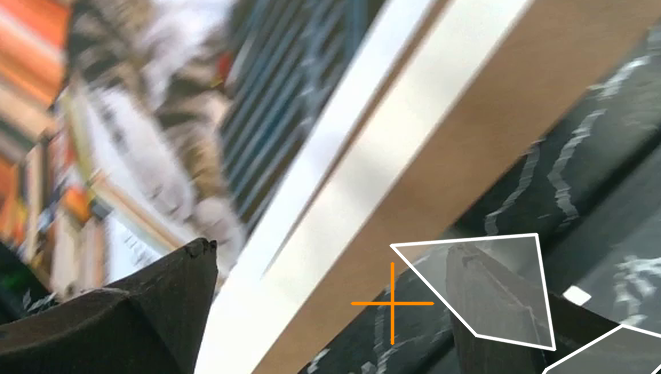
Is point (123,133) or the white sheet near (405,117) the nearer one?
the white sheet near (405,117)
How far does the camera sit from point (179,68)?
~251 millimeters
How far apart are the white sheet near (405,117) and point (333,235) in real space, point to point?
~65 millimeters
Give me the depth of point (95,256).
~303 millimeters
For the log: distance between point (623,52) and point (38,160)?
~316 millimeters
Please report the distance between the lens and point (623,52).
~171 millimeters
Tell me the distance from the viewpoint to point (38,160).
~309 millimeters
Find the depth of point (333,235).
~233 millimeters
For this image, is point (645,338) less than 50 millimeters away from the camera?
no
